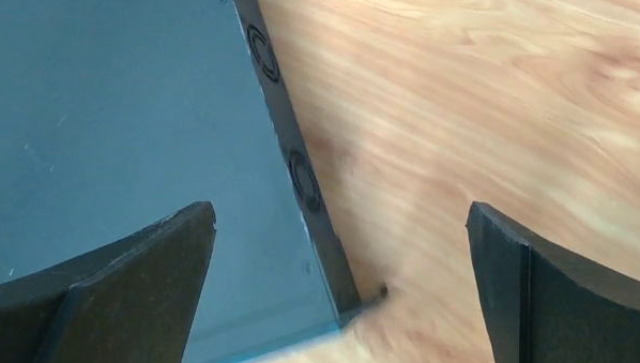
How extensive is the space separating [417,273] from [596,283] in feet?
0.58

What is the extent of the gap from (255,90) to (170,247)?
139 millimetres

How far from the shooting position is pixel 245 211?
0.793 ft

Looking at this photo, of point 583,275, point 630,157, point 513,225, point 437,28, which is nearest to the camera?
point 583,275

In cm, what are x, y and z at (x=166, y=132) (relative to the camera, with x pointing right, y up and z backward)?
(-8.4, 2.8, -26.1)

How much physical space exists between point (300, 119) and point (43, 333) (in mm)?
218

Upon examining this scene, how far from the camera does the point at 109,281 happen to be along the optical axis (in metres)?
0.09

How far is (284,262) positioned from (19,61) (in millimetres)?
220

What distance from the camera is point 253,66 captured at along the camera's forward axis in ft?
0.80

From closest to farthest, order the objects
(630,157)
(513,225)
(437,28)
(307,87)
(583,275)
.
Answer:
(583,275) → (513,225) → (630,157) → (437,28) → (307,87)

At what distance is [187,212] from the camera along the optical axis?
0.447ft

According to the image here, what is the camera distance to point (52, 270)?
95 mm

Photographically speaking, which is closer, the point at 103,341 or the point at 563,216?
the point at 103,341

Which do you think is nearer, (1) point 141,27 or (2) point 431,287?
(2) point 431,287

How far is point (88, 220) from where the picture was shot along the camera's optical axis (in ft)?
0.90

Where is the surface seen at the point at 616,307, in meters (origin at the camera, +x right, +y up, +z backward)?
(0.043, -0.018, -0.064)

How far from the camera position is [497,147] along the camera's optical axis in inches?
9.55

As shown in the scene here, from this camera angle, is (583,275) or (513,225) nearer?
(583,275)

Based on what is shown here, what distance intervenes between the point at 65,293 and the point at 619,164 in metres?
0.24

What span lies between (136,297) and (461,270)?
185 millimetres

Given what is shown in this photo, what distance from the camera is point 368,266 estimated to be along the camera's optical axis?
26.3cm

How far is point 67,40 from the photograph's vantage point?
290 mm

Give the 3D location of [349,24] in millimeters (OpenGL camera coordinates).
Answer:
(18, 96, -275)
